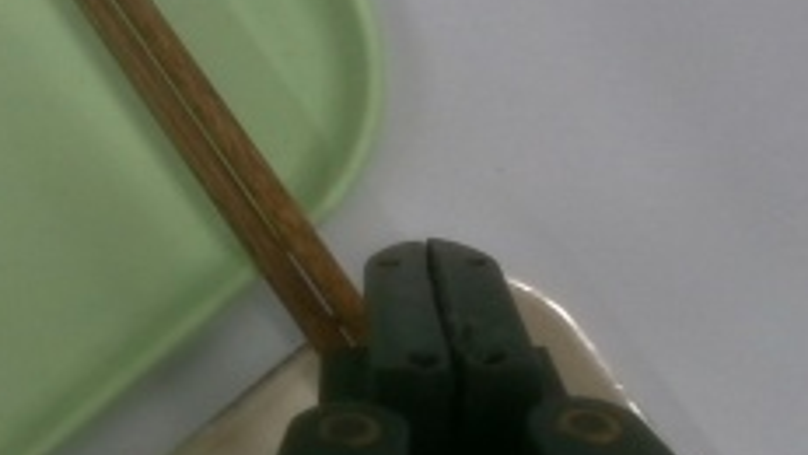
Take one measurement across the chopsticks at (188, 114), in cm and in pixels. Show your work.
Physical span: about 1.3 cm
Edge pixels: (163, 132), (218, 94)
Span in pixels = sqrt((218 - 163)^2 + (132 - 94)^2) = 67 px
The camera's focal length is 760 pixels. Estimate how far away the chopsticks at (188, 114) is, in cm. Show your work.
Depth = focal length * physical span / span in pixels = 760 * 1.3 / 67 = 14.7 cm
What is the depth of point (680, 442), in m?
0.177
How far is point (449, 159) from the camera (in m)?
0.162
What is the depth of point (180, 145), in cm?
14.6
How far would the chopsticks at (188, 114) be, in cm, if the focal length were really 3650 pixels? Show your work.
Depth = focal length * physical span / span in pixels = 3650 * 1.3 / 67 = 70.8 cm
